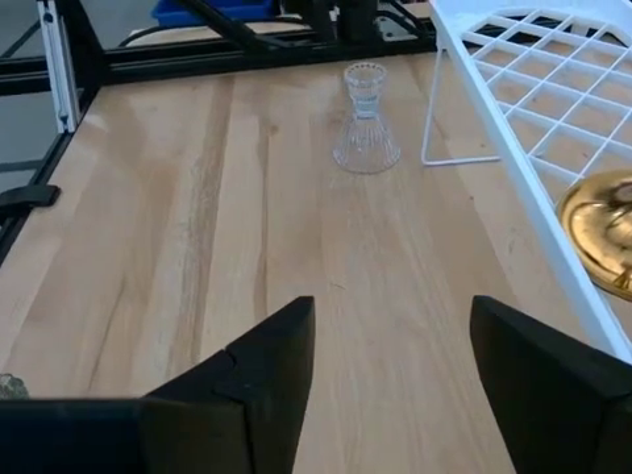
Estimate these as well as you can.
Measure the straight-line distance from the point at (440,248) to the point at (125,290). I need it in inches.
10.1 inches.
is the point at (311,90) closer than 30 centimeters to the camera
No.
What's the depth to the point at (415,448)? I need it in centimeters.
24.6 centimeters.
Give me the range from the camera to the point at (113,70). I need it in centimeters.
58.5 centimeters.
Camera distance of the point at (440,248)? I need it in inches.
13.6 inches.
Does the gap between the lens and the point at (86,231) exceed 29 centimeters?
Yes.
